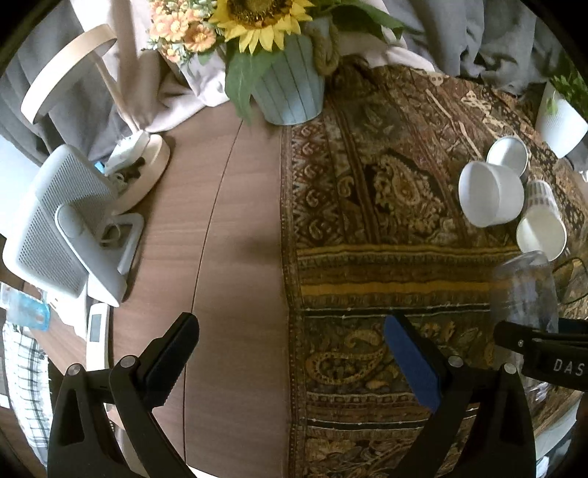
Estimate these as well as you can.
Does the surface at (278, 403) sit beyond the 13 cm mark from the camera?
yes
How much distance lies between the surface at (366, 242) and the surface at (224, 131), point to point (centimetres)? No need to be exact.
30
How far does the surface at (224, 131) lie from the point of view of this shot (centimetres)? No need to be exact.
34
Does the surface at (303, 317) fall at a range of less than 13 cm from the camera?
no
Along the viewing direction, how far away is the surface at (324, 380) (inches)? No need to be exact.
7
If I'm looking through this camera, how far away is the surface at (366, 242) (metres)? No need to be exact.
0.22
